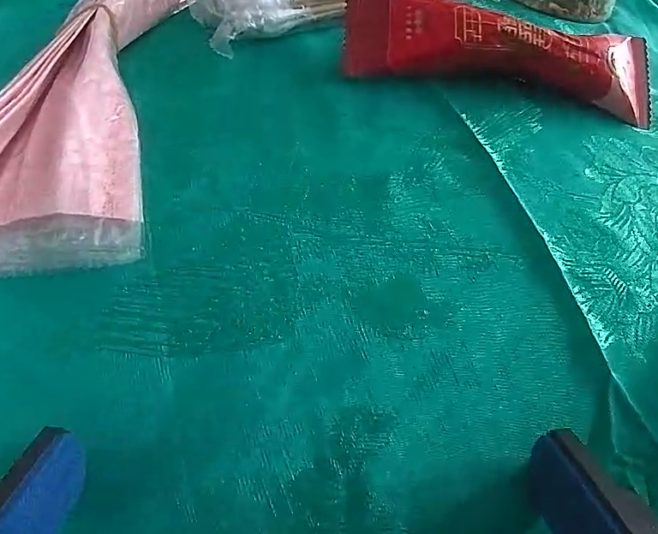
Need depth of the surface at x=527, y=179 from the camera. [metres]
0.169

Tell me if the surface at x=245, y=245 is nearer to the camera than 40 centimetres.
yes

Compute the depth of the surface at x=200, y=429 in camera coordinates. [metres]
0.113

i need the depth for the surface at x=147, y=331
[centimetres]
12.8

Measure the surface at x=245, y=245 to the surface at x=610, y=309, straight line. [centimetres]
10.7

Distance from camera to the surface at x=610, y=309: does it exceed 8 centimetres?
yes

